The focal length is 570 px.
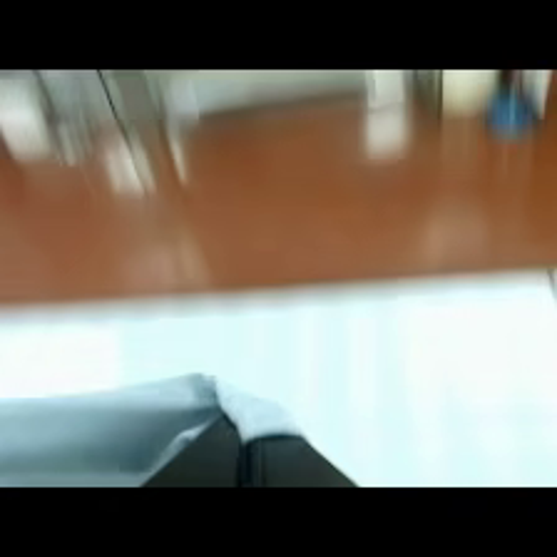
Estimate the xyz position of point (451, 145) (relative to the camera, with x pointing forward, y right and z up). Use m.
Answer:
(1.027, 0.376, 0.297)

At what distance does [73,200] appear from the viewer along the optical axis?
1.133 metres

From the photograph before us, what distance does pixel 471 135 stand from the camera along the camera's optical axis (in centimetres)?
103.4

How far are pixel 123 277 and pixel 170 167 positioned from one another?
0.291 meters

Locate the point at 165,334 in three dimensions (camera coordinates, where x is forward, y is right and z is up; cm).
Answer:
(87.7, -11.7, -3.7)

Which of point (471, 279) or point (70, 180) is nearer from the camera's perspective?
point (471, 279)

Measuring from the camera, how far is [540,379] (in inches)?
28.33

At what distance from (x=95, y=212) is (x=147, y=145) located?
21.0 cm

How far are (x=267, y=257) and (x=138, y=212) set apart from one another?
0.289 m

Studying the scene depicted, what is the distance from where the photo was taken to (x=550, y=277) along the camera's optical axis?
81.3 cm

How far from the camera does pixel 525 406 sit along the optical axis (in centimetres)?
70.0

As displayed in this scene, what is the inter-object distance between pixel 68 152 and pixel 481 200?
845 mm

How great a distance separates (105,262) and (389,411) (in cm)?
55.2

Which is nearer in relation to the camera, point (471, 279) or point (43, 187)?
point (471, 279)

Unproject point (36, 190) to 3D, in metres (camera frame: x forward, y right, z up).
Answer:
(1.178, -0.424, 0.248)

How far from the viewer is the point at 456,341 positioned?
2.546 feet

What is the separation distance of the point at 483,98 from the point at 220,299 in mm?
618

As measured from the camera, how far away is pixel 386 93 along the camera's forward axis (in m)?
1.149

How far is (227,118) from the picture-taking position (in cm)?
121.5

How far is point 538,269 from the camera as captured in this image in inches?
32.47
